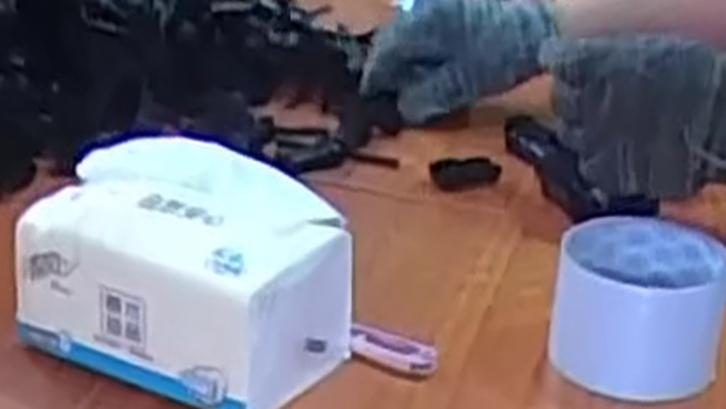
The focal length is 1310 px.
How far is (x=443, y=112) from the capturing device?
94.5cm

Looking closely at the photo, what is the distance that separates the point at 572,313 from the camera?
0.62 metres

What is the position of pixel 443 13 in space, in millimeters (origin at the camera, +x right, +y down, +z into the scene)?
(59, -139, 957)

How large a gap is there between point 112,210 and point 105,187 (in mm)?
20

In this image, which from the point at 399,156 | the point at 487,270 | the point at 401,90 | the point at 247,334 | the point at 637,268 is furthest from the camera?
the point at 401,90

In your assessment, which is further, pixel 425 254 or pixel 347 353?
pixel 425 254

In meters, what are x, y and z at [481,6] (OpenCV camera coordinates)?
(0.083, -0.139, 0.920)

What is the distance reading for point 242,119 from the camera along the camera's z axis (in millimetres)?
895

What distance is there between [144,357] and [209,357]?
0.04 meters

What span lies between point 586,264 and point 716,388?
0.09m

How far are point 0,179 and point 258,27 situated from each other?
0.32 metres

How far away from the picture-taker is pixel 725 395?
610mm

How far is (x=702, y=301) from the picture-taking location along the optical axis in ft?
1.97

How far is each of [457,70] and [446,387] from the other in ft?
1.18

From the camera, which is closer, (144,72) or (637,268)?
(637,268)

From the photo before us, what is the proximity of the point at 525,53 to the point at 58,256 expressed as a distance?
0.44 m

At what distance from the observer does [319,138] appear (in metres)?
0.88

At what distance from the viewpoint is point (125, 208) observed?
1.950ft

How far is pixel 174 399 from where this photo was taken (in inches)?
23.21

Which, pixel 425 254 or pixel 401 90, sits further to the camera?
pixel 401 90

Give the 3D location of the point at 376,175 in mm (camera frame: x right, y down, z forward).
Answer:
(9, -19, 853)

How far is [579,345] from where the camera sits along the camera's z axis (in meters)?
0.62

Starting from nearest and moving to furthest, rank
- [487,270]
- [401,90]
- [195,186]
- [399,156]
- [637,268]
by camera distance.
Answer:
[195,186] → [637,268] → [487,270] → [399,156] → [401,90]
